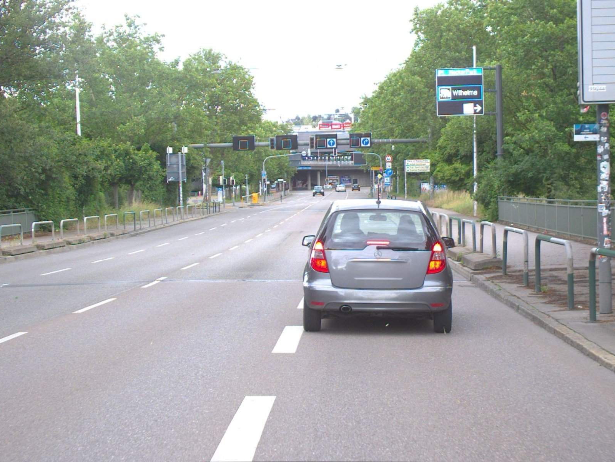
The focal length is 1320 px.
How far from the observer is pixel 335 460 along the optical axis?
25.7 ft

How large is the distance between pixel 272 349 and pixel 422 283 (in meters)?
1.89

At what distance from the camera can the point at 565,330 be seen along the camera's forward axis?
15.5m

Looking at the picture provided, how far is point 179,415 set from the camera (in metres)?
9.41

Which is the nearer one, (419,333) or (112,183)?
(419,333)

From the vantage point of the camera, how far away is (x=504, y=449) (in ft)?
26.9

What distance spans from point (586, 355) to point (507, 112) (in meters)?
58.8

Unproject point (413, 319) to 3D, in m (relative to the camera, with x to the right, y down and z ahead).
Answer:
(1.17, 0.97, 14.60)

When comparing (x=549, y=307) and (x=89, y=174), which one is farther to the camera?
(x=89, y=174)

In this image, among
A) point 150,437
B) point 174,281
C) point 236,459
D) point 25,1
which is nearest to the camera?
point 236,459

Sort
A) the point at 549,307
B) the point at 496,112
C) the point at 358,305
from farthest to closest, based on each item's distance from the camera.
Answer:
the point at 496,112 → the point at 549,307 → the point at 358,305

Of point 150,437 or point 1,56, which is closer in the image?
point 150,437

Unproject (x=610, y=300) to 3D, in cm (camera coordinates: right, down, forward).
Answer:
(423, 97, 1840)

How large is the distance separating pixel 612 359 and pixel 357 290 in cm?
308

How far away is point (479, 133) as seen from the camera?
239 ft

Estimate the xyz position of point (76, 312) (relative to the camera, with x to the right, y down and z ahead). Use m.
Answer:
(-3.22, 1.13, 18.34)

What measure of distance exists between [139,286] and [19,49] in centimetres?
3453

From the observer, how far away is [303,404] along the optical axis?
391 inches

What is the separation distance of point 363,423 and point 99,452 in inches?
79.2

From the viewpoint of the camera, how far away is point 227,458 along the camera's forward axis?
789 cm

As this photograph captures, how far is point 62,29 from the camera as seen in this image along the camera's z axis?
57129 millimetres

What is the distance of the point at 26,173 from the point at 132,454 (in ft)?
170

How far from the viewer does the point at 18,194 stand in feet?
198
